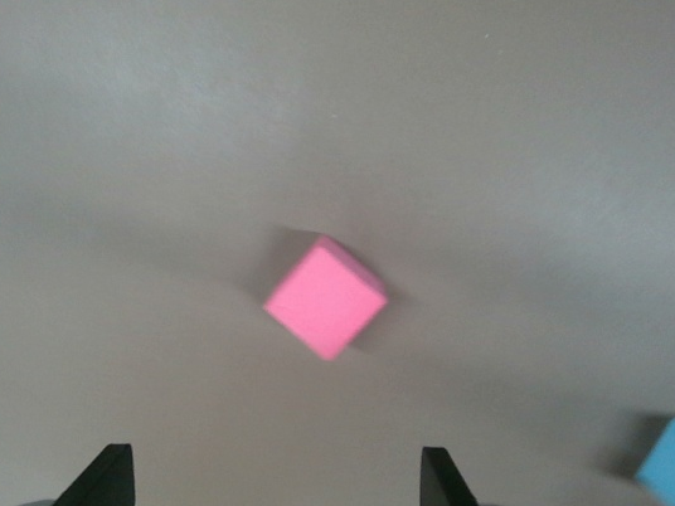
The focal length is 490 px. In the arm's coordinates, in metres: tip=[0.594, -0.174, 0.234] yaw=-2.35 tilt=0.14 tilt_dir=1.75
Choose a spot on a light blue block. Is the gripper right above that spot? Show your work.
Light blue block: at (671, 472)
Going straight down, the gripper lands at: (314, 326)
Gap right in the image ≈ 0.276 m
Gap up in the image ≈ -0.128 m
Image right, in the arm's axes = (cos(yaw), sin(yaw)) = (cos(-2.35), sin(-2.35)) = (-0.703, -0.711)
Image up, in the arm's axes = (-sin(yaw), cos(yaw)) = (0.711, -0.703)
Move = gap right · image right + gap up · image up = 0.276 · (-0.703, -0.711) + (-0.128) · (0.711, -0.703) = (-0.285, -0.106) m
Target = tip + move = (0.594, -0.174) + (-0.285, -0.106) = (0.309, -0.280) m
Length of the move = √((-0.285)² + (-0.106)²) = 0.304 m
Lined up (within 0.02 m)? 0.304 ≥ 0.02, so no
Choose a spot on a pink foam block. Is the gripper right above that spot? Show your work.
Pink foam block: at (330, 296)
Going straight down, the gripper lands at: (314, 326)
Gap right in the image ≈ 0.011 m
Gap up in the image ≈ 0.021 m
Image right, in the arm's axes = (cos(yaw), sin(yaw)) = (cos(-2.35), sin(-2.35)) = (-0.703, -0.711)
Image up, in the arm's axes = (-sin(yaw), cos(yaw)) = (0.711, -0.703)
Move = gap right · image right + gap up · image up = 0.011 · (-0.703, -0.711) + 0.021 · (0.711, -0.703) = (0.007, -0.023) m
Target = tip + move = (0.594, -0.174) + (0.007, -0.023) = (0.601, -0.197) m
Length of the move = √(0.007² + (-0.023)²) = 0.024 m
Lined up (within 0.02 m)? 0.024 ≥ 0.02, so no
